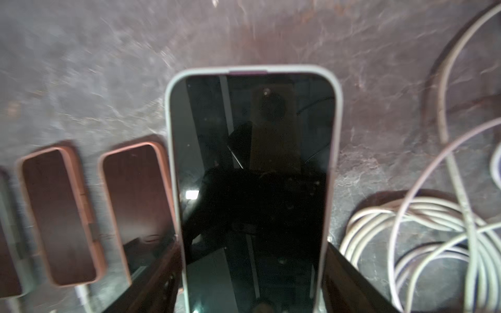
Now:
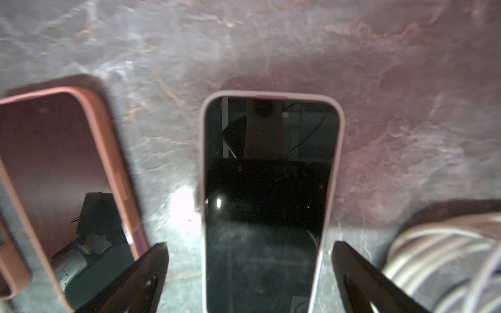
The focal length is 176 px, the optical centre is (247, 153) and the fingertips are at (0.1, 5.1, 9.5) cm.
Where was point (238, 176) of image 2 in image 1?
[235, 185]
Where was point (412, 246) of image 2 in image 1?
[356, 225]
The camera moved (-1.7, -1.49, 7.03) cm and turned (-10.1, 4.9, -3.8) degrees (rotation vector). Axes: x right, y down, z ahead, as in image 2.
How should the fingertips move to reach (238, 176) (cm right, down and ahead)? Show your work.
In image 1: (235, 185)
Lens distortion: small, but non-square pixels can throw off triangulation
Depth by eye ≈ 10.3 cm
Right of the camera = (x - centre x) · depth / focal length = (238 - 247) · 10.3 / 176 = -0.5 cm
Down from the camera = (y - centre y) · depth / focal length = (176 - 153) · 10.3 / 176 = 1.3 cm
Offset = (right, down, depth) - fingertips = (-0.5, 1.3, 10.3) - (0.1, 5.1, 9.5) = (-0.6, -3.8, 0.8) cm
Would the fingertips close on that exact spot? no
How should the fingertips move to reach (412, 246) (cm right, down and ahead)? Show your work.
In image 1: (356, 225)
Lens distortion: small
Corrected for the turn = (356, 225) rotated by (10.1, -4.9, 3.8) degrees = (328, 194)
Parallax in x = 328 - 412 = -84 px
Pixels from centre = 328 - 247 = 81 px
Depth = (focal length · move right - pixels from centre · move ahead) / parallax = (176 · (-1.7) - 81 · 7.03) / (-84) = (-299.2 - 569.43) / (-84) = -868.63 / (-84) = 10.3 cm
Right of the camera ≈ 9.7 cm
Down from the camera ≈ 5.1 cm
Offset = (right, down, depth) - fingertips = (9.7, 5.1, 10.3) - (0.1, 5.1, 9.5) = (9.6, 0.0, 0.8) cm
Would the fingertips close on that exact spot? no
